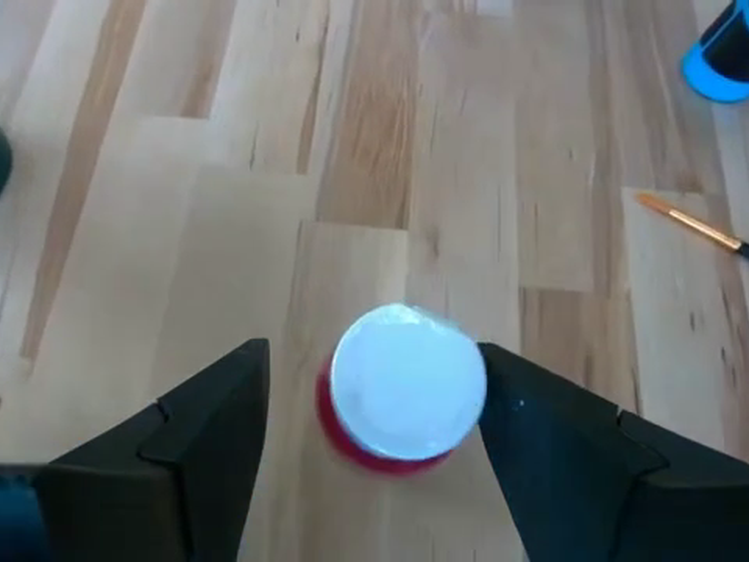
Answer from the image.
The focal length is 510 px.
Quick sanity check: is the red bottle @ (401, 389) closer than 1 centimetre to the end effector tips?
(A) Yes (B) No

B

